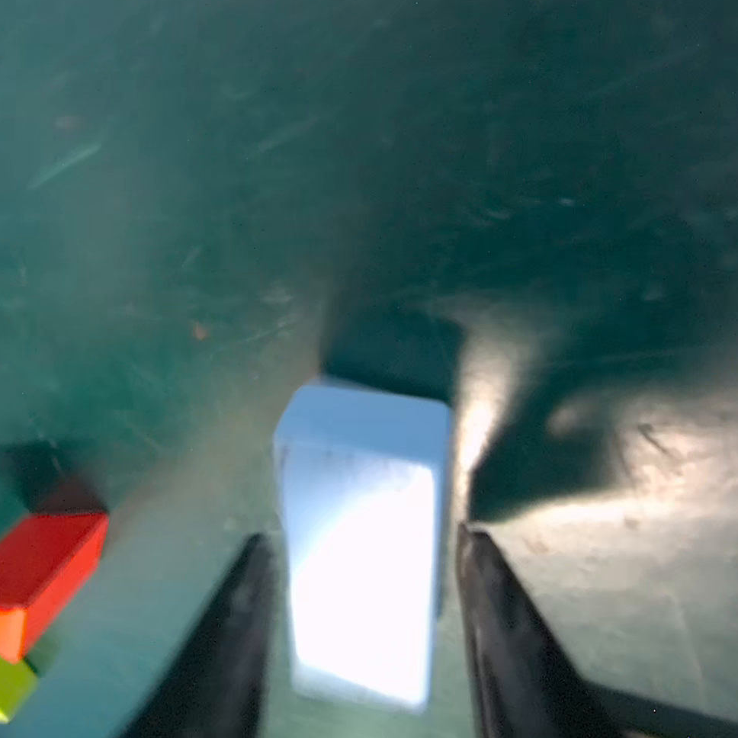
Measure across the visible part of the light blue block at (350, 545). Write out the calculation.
True size ≈ 2.6 cm
Edge pixels: (285, 540), (438, 552)
Size in pixels = √((438 - 285)² + (552 - 540)²) = 153 px
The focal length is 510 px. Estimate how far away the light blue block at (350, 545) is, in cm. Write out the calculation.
Distance = focal length × true size / size in pixels = 510 × 2.6 / 153 = 8.7 cm
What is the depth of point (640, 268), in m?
0.076
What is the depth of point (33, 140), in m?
0.105
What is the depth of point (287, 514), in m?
0.088
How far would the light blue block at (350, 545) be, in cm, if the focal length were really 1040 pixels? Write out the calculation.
Distance = focal length × true size / size in pixels = 1040 × 2.6 / 153 = 17.7 cm
